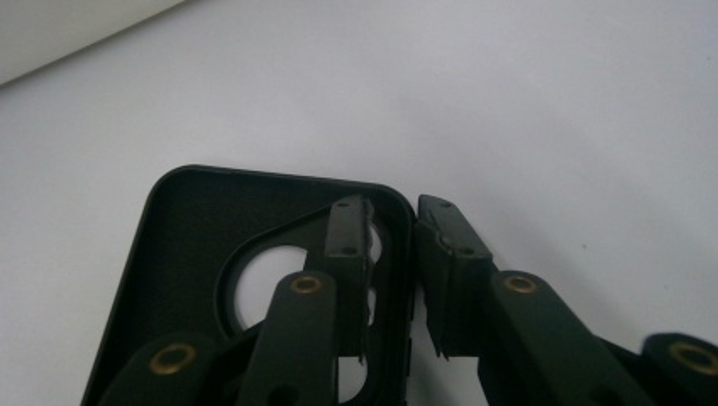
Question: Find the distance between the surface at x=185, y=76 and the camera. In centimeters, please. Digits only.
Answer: 13.7

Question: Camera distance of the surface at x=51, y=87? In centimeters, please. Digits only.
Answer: 13.6

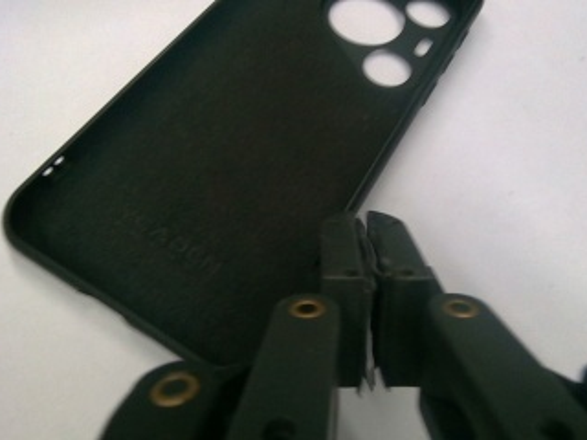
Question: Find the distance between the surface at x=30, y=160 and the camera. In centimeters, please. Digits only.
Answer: 12.4

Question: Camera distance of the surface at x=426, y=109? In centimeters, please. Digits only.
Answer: 13.7

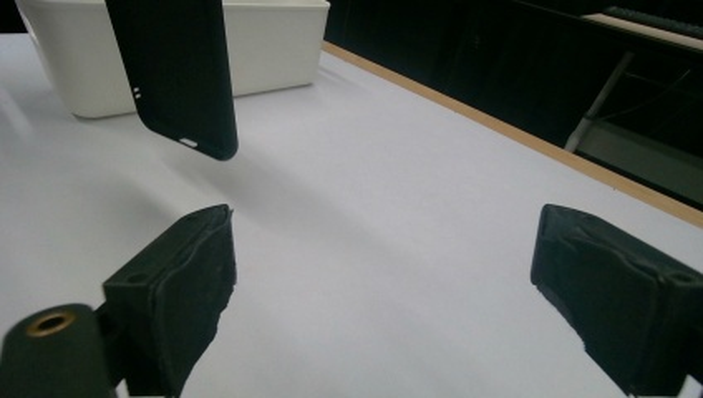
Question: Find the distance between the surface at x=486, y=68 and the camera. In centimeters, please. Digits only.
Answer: 167.7

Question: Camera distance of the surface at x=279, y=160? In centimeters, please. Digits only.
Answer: 31.5

